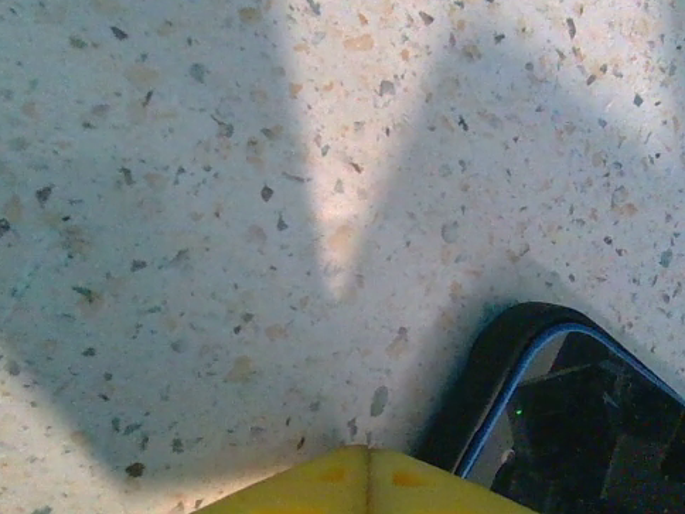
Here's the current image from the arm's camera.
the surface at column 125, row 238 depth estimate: 78 millimeters
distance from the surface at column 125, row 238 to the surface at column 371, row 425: 52 millimeters
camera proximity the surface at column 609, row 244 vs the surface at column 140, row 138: The surface at column 140, row 138
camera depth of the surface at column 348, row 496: 72 millimeters
